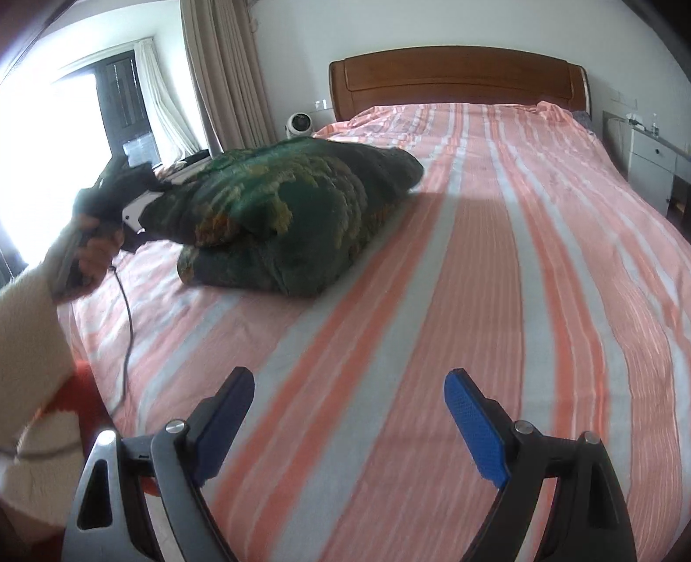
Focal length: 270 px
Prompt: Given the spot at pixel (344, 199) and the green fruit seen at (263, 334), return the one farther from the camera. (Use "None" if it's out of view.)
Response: None

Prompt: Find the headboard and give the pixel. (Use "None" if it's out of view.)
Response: (454, 79)

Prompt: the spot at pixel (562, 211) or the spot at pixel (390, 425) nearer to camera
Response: spot at pixel (390, 425)

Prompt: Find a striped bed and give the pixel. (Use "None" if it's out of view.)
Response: (541, 258)

